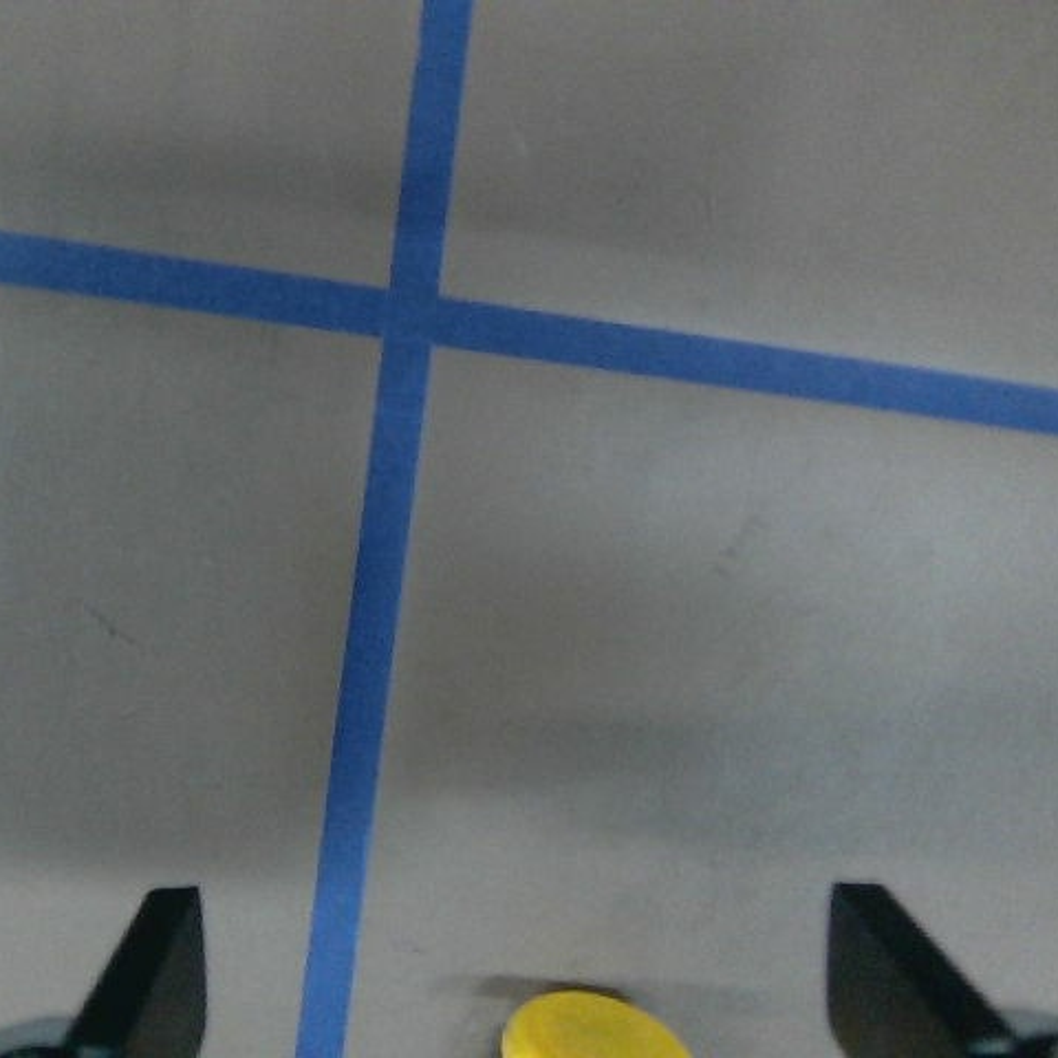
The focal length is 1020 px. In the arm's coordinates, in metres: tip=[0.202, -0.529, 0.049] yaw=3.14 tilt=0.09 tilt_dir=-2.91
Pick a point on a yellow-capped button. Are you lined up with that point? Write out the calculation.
Yellow-capped button: pixel (560, 1023)
Spot straight below the gripper: (479, 788)
Offset right in the picture ≈ 0.014 m
Offset up in the picture ≈ -0.044 m
Picture right, in the arm's axes = (cos(yaw), sin(yaw)) = (cos(3.14), sin(3.14)) = (-1.000, 0.002)
Picture up, in the arm's axes = (-sin(yaw), cos(yaw)) = (-0.002, -1.000)
Move = offset right × picture right + offset up × picture up = 0.014 × (-1.000, 0.002) + (-0.044) × (-0.002, -1.000) = (-0.014, 0.044) m
Goal = tip + move = (0.202, -0.529) + (-0.014, 0.044) = (0.188, -0.485) m
Distance to move = √((-0.014)² + 0.044²) = 0.046 m
Lined up (within 0.02 m)? 0.046 ≥ 0.02, so no
